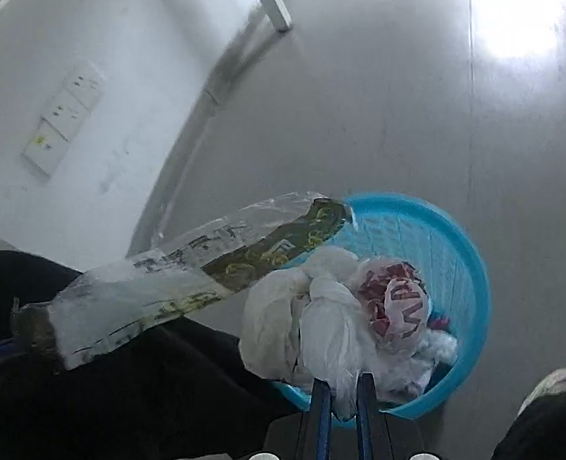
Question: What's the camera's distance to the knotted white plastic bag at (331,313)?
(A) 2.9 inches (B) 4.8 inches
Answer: (B) 4.8 inches

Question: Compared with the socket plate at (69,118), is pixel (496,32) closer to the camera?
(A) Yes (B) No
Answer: (B) No

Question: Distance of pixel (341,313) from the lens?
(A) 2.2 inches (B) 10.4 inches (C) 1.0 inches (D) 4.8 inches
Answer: (D) 4.8 inches

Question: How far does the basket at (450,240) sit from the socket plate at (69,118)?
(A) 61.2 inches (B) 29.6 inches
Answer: (B) 29.6 inches

